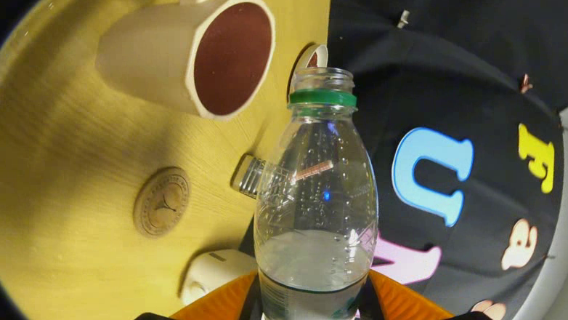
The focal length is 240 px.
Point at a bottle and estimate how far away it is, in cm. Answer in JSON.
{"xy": [316, 225], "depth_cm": 9.4}
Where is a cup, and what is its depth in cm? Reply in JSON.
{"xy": [187, 50], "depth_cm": 6.6}
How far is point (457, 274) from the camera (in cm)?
62.7
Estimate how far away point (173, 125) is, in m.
0.196
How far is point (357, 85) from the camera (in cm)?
77.1
